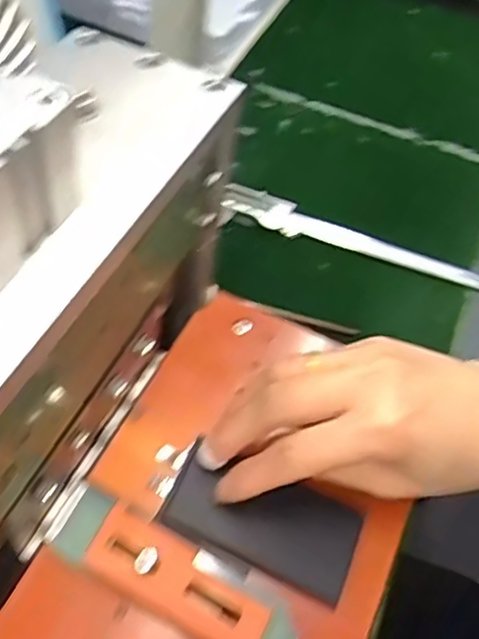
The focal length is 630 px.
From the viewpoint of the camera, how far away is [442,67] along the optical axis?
0.77m

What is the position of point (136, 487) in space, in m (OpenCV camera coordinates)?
(-0.050, 0.080, 0.290)

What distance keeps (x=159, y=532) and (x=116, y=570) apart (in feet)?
0.08

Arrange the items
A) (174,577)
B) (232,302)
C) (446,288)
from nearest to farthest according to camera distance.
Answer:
(174,577) → (232,302) → (446,288)

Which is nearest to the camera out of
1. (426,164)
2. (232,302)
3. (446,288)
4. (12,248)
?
(12,248)

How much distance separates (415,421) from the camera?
25.8 centimetres

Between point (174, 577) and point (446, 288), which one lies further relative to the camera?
point (446, 288)

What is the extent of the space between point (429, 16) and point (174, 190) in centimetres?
66.3

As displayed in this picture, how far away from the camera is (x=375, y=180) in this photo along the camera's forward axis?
0.65m

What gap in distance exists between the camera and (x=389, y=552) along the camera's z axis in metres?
0.29

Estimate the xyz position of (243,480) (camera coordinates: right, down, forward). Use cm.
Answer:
(0.1, 7.0, 27.2)

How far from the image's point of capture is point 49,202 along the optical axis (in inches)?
7.42

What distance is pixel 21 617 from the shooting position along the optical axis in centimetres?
24.7

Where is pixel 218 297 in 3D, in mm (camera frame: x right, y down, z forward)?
(-14, -12, 361)

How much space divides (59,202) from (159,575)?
0.16 metres

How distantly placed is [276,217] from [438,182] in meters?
0.20

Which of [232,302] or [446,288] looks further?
[446,288]

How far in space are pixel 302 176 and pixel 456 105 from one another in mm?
244

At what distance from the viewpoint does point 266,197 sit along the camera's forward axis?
1.819ft

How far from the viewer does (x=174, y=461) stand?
0.30 meters

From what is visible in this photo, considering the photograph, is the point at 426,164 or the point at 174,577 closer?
the point at 174,577

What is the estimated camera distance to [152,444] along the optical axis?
0.30m

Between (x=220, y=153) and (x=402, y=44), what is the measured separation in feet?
2.01
